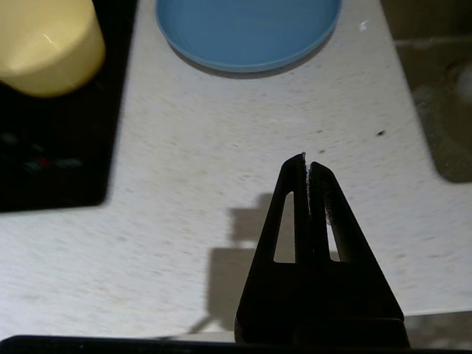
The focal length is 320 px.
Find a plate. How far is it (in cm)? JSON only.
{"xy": [248, 29], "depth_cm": 35.4}
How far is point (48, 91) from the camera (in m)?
0.303
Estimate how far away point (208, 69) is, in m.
0.337
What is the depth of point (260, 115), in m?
0.313
